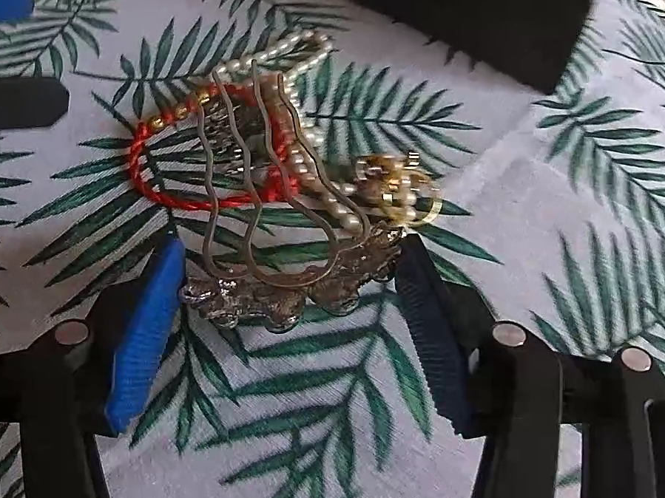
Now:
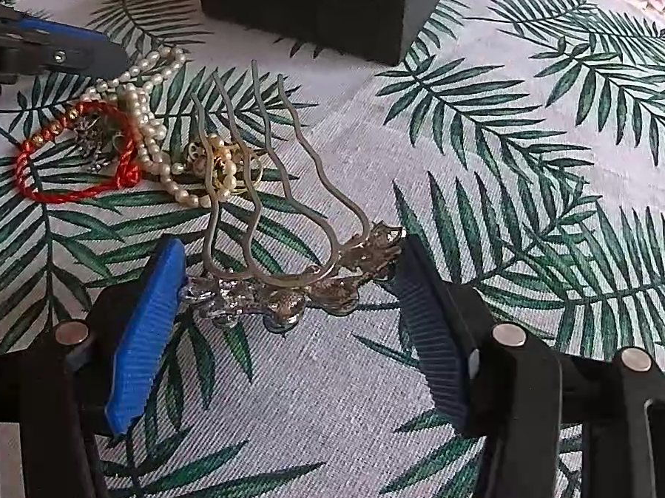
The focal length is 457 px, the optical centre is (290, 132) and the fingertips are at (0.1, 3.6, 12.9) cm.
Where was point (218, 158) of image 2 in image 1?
[391, 181]
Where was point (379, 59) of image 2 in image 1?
[535, 85]
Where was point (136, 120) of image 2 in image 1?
[283, 117]
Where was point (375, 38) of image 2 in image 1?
[541, 63]
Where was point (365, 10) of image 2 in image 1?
[536, 32]
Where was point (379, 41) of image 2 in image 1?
[544, 68]
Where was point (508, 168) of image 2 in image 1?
[652, 227]
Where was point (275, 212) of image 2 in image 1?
[450, 251]
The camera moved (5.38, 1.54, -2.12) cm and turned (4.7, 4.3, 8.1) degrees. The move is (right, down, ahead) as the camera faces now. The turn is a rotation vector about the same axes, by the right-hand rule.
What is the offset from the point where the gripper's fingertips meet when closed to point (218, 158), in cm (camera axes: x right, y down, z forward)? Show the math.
In image 1: (391, 181)
Lens distortion: small
Corrected for the turn = (391, 181) rotated by (-4.7, -4.3, -8.1) degrees = (365, 206)
Shift in x = 365 − 218 = 147 px
Pixels from centre = 365 − 290 = 75 px
Depth = (focal length × move right − pixels from centre × move ahead) ÷ shift = (457 × 5.38 − 75 × (-2.12)) ÷ 147 = (2458.66 − (-159)) ÷ 147 = 2617.66 ÷ 147 = 17.8 cm
Right of the camera = (x − centre x) × depth ÷ focal length = (218 − 290) × 17.8 ÷ 457 = -2.8 cm
Down from the camera = (y − centre y) × depth ÷ focal length = (158 − 132) × 17.8 ÷ 457 = 1.0 cm
From the fingertips = (right, down, depth) − fingertips = (-2.8, 1.0, 17.8) − (0.1, 3.6, 12.9) = (-2.9, -2.6, 4.9) cm
Is that point where the fingertips would close? no
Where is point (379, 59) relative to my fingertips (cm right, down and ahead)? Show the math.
In image 1: (535, 85)
Lens distortion: too large to triangulate
Depth ≈ 22.5 cm
Right of the camera ≈ 4.5 cm
Down from the camera ≈ -3.7 cm
From the fingertips = (right, down, depth) − fingertips = (4.5, -3.7, 22.5) − (0.1, 3.6, 12.9) = (4.4, -7.3, 9.6) cm
Is that point where the fingertips would close? no
